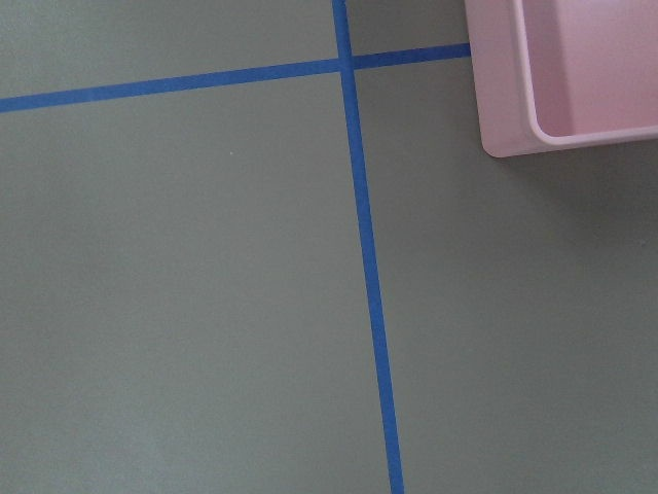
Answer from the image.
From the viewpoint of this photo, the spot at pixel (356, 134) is 35.1 centimetres away.
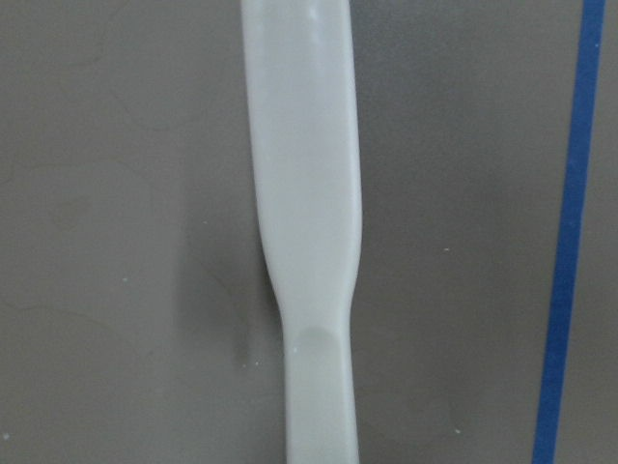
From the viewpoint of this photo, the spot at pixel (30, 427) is 22.0 centimetres away.
